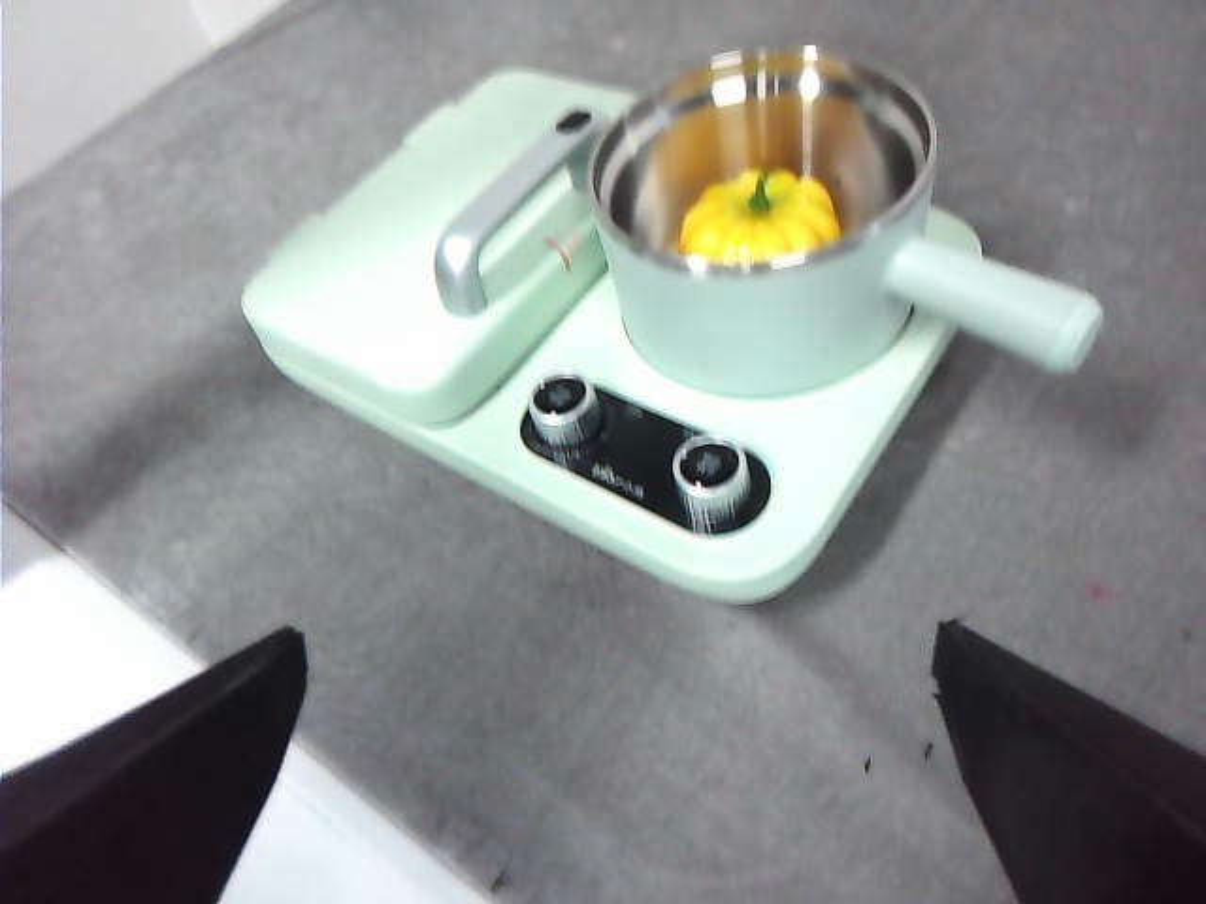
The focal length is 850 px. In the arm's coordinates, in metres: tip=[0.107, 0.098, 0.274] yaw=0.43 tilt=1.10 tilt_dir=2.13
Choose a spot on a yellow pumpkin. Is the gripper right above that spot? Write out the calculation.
Yellow pumpkin: pixel (750, 217)
Going straight down, the gripper lands: below the picture
Error right in the picture ≈ 0.031 m
Error up in the picture ≈ 0.301 m
Picture right, in the arm's axes = (cos(yaw), sin(yaw)) = (cos(0.43), sin(0.43)) = (0.909, 0.417)
Picture up, in the arm's axes = (-sin(yaw), cos(yaw)) = (-0.417, 0.909)
Move = error right × picture right + error up × picture up = 0.031 × (0.909, 0.417) + 0.301 × (-0.417, 0.909) = (-0.097, 0.287) m
Target = tip + move = (0.107, 0.098) + (-0.097, 0.287) = (0.010, 0.385) m
Distance to move = √((-0.097)² + 0.287²) = 0.303 m
Lined up (within 0.02 m)? 0.303 ≥ 0.02, so no
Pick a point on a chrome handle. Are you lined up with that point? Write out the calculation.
Chrome handle: pixel (558, 149)
Going straight down, the gripper lands: below the picture
Error right in the picture ≈ -0.061 m
Error up in the picture ≈ 0.351 m
Picture right, in the arm's axes = (cos(yaw), sin(yaw)) = (cos(0.43), sin(0.43)) = (0.909, 0.417)
Picture up, in the arm's axes = (-sin(yaw), cos(yaw)) = (-0.417, 0.909)
Move = error right × picture right + error up × picture up = -0.061 × (0.909, 0.417) + 0.351 × (-0.417, 0.909) = (-0.202, 0.294) m
Target = tip + move = (0.107, 0.098) + (-0.202, 0.294) = (-0.095, 0.392) m
Distance to move = √((-0.202)² + 0.294²) = 0.357 m
Lined up (within 0.02 m)? 0.357 ≥ 0.02, so no
